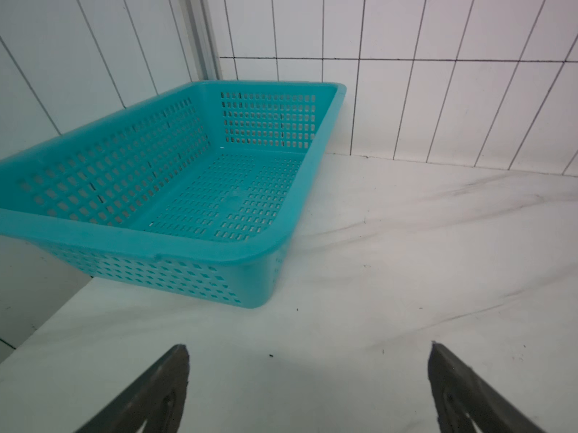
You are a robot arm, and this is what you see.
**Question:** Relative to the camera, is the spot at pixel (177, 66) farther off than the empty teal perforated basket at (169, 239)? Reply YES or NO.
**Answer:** YES

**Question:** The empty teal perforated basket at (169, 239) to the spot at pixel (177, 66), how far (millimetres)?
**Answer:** Around 366 millimetres, point to point.

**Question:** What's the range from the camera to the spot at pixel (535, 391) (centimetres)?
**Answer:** It's 15.1 centimetres away.

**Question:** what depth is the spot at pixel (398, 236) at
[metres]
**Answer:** Depth: 0.260 metres.

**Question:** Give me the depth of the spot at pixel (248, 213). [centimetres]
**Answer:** It's roughly 30.1 centimetres from the lens.

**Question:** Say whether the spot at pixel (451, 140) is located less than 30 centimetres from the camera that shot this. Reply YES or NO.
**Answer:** NO

